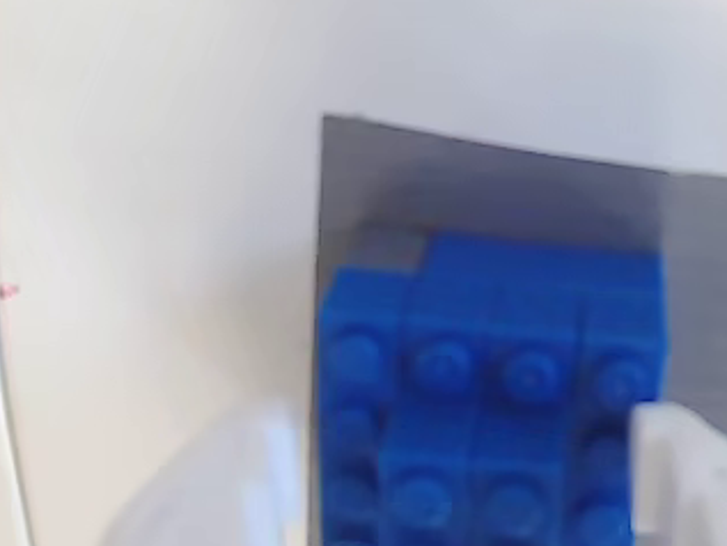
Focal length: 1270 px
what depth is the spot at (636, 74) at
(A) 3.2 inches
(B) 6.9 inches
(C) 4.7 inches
C
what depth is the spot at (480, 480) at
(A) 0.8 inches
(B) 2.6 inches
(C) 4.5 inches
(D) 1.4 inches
C
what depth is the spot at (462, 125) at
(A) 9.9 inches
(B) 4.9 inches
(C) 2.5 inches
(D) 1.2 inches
B
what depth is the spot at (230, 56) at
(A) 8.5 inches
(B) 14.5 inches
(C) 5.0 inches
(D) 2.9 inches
C
